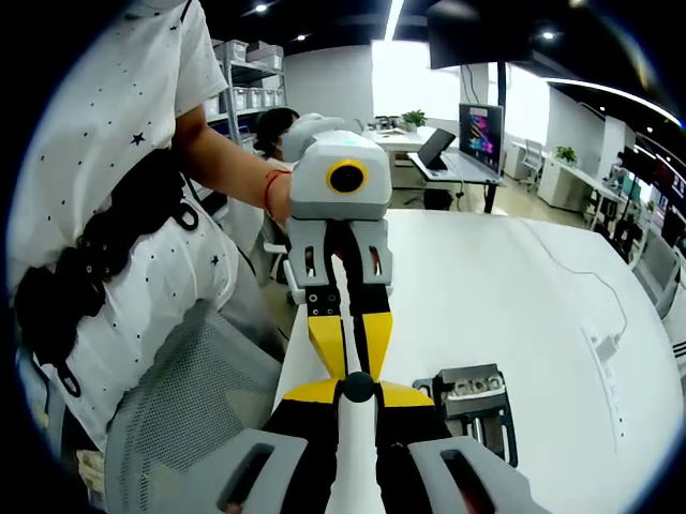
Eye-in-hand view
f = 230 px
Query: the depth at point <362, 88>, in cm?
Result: I'd estimate 296.0 centimetres.
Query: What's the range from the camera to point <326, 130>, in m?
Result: Estimated at 0.150 metres.
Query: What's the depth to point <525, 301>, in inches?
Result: The depth is 13.7 inches.
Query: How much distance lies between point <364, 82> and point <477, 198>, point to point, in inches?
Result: The distance is about 112.0 inches.
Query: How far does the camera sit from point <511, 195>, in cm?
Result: Its depth is about 246.6 centimetres.
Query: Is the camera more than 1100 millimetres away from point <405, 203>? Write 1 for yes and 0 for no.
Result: 1
